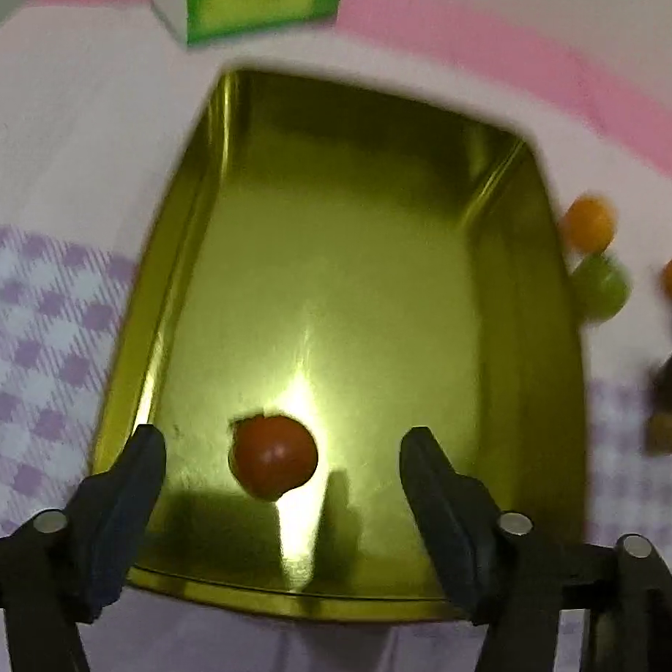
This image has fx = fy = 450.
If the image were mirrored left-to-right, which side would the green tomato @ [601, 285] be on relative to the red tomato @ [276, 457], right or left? left
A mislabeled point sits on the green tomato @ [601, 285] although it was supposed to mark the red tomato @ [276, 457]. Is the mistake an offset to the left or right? right
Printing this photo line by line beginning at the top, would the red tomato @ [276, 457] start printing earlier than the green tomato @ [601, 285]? no
